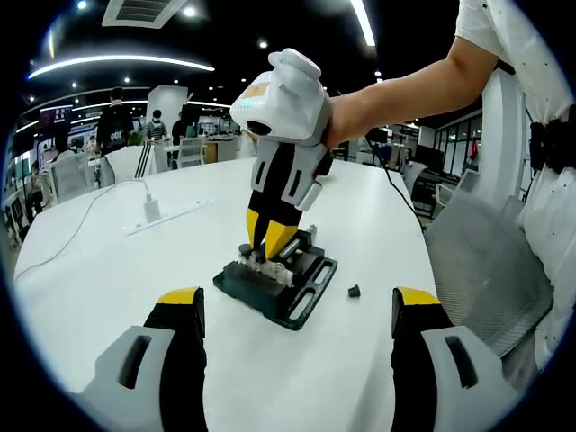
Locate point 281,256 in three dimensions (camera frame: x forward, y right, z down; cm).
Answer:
(25.8, -1.9, 6.3)

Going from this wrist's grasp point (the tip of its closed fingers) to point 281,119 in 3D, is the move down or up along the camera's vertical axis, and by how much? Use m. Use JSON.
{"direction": "up", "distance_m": 0.128}

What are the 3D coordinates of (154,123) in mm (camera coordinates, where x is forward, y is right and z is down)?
(3233, -3319, -2038)

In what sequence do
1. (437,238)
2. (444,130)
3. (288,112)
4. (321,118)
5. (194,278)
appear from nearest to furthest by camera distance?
(288,112) < (321,118) < (194,278) < (437,238) < (444,130)

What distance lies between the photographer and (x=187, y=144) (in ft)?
8.82

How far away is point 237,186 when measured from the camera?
2.285 feet

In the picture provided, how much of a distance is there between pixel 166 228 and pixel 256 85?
0.37 meters

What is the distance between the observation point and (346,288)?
255mm

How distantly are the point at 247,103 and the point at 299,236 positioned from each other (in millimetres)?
221

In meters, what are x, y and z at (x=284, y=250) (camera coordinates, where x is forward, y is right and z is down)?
(0.272, -0.015, 0.059)

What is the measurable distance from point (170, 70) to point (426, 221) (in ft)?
22.52

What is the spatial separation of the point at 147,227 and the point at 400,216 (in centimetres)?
72.1

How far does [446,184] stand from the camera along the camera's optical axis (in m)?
2.13

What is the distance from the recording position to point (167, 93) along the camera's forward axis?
404.4 cm

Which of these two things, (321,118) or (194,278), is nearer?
(321,118)

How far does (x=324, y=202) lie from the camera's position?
0.61 metres

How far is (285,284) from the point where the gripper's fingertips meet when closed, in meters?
0.09

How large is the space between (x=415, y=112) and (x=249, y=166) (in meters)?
1.05

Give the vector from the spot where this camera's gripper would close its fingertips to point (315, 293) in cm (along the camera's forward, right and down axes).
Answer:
(11.9, 2.3, 5.2)

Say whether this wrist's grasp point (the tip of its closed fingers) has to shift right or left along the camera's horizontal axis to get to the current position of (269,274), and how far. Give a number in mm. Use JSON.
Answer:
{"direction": "left", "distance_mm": 33}

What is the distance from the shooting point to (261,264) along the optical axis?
21.4 centimetres

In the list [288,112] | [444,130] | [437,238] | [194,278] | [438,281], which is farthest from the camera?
[444,130]

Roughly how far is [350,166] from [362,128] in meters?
1.41

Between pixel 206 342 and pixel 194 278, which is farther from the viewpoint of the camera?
pixel 194 278

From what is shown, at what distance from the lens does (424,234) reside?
17.27 inches

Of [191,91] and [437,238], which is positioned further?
[191,91]

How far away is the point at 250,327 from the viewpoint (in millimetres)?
181
